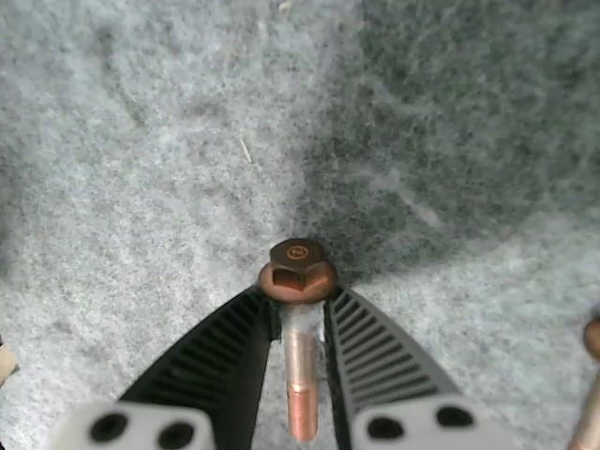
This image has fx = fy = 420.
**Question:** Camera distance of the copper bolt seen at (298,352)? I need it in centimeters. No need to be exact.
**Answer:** 12

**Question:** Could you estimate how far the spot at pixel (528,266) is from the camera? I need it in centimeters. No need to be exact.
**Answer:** 11

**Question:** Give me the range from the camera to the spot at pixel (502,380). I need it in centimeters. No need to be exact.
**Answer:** 12

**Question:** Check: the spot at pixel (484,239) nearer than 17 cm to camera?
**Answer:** Yes

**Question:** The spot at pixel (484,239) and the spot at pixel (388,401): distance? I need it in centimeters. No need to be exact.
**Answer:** 5

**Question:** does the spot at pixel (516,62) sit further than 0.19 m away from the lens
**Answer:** No

